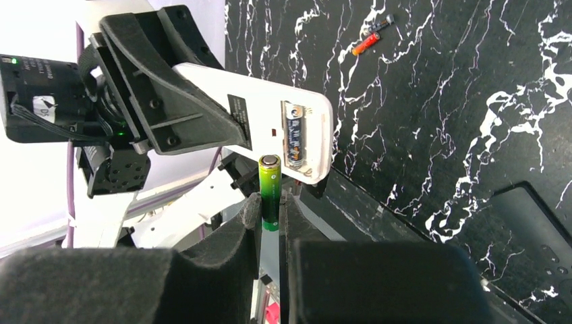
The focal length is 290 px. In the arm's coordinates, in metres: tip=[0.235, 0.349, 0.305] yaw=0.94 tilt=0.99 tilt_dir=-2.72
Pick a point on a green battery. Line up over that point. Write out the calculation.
Green battery: pixel (268, 162)
Spot straight below the gripper: (491, 110)
Offset right in the picture ≈ 0.009 m, ignoring height (the point only appears left of the landing spot because of the viewpoint)
Offset up in the picture ≈ 0.026 m, ignoring height (the point only appears below the landing spot because of the viewpoint)
Picture right, in the arm's axes = (cos(yaw), sin(yaw)) = (cos(0.94), sin(0.94)) = (0.590, 0.808)
Picture up, in the arm's axes = (-sin(yaw), cos(yaw)) = (-0.808, 0.590)
Move = offset right * picture right + offset up * picture up = 0.009 * (0.590, 0.808) + 0.026 * (-0.808, 0.590) = (-0.016, 0.023) m
Target = tip + move = (0.235, 0.349) + (-0.016, 0.023) = (0.219, 0.372) m
Length of the move = sqrt((-0.016)^2 + 0.023^2) = 0.028 m
Lined up before moving (within 0.02 m)? 0.028 >= 0.02, so no
